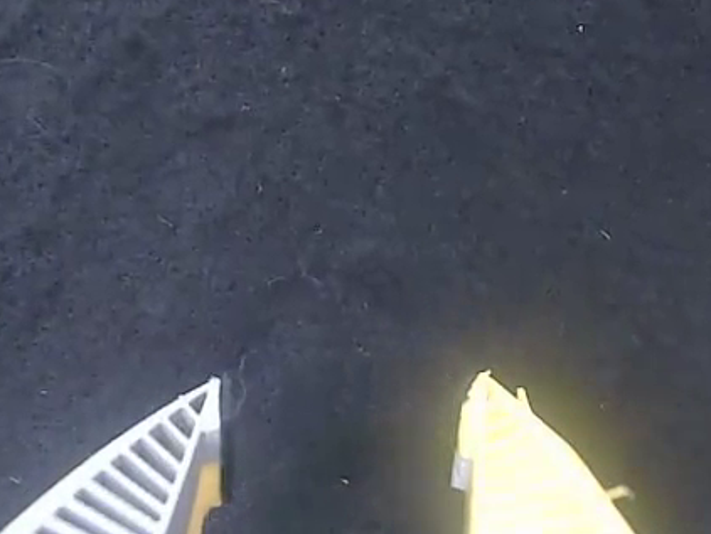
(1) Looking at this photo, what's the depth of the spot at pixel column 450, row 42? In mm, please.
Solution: 215 millimetres
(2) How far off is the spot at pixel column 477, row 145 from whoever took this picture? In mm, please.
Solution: 204 millimetres
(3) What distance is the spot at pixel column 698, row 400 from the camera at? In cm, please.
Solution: 18.9 centimetres
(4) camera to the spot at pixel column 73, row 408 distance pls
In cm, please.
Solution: 16.3 centimetres
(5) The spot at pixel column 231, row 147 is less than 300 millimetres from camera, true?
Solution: yes
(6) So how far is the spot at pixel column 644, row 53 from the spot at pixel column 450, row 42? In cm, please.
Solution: 5.6 centimetres
